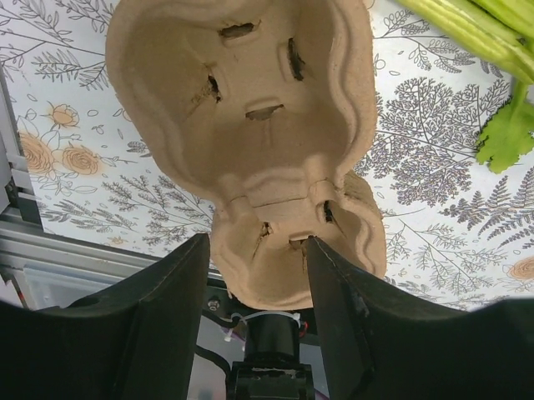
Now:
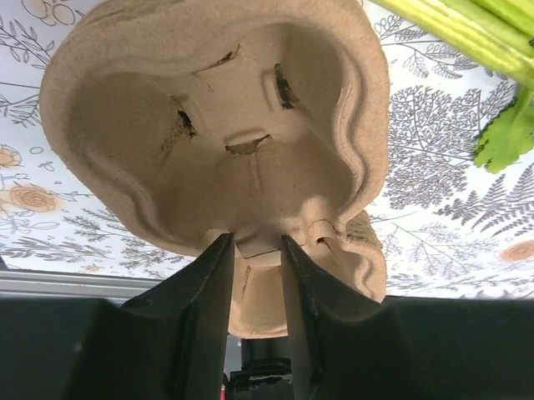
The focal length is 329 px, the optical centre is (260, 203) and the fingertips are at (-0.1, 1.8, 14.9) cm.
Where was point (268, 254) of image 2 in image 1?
[274, 205]
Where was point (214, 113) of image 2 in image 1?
[238, 81]
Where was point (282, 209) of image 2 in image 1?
[287, 161]
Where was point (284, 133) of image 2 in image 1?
[295, 104]
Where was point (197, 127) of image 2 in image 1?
[222, 92]
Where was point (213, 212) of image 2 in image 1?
[229, 165]
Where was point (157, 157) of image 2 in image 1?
[187, 105]
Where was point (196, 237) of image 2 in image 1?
[212, 182]
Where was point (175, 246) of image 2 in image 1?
[194, 186]
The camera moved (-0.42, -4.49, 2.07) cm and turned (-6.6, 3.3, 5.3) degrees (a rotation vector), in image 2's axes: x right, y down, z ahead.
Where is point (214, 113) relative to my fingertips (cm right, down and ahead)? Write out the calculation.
Same point in image 1: (238, 81)
Lens distortion: small
Without the rotation = (238, 81) rotated by (6.6, -3.3, -5.3) degrees = (204, 38)
Shift in y = 38 - 113 = -75 px
Pixels from centre = 38 - 203 = -165 px
Depth = (focal length * move down - pixels from centre * move ahead) / shift = (329 * (-4.49) - (-165) * 2.07) / (-75) = (-1477.21 - (-341.55)) / (-75) = -1135.66 / (-75) = 15.1 cm
Right of the camera = (x - centre x) * depth / focal length = (214 - 260) * 15.1 / 329 = -2.1 cm
Down from the camera = (y - centre y) * depth / focal length = (113 - 203) * 15.1 / 329 = -4.1 cm
From the fingertips = (right, down, depth) - fingertips = (-2.1, -4.1, 15.1) - (-0.1, 1.8, 14.9) = (-2.0, -5.9, 0.2) cm
Between the fingers? no
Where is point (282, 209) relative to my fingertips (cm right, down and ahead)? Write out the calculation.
Same point in image 1: (287, 161)
Lens distortion: small
Without the rotation = (287, 161) rotated by (6.6, -3.3, -5.3) degrees = (263, 120)
Shift in y = 120 - 209 = -89 px
Pixels from centre = 120 - 203 = -83 px
Depth = (focal length * move down - pixels from centre * move ahead) / shift = (329 * (-4.49) - (-83) * 2.07) / (-89) = (-1477.21 - (-171.81)) / (-89) = -1305.4 / (-89) = 14.7 cm
Right of the camera = (x - centre x) * depth / focal length = (282 - 260) * 14.7 / 329 = 1.0 cm
Down from the camera = (y - centre y) * depth / focal length = (209 - 203) * 14.7 / 329 = 0.3 cm
From the fingertips = (right, down, depth) - fingertips = (1.0, 0.3, 14.7) - (-0.1, 1.8, 14.9) = (1.1, -1.5, -0.2) cm
Between the fingers? maybe
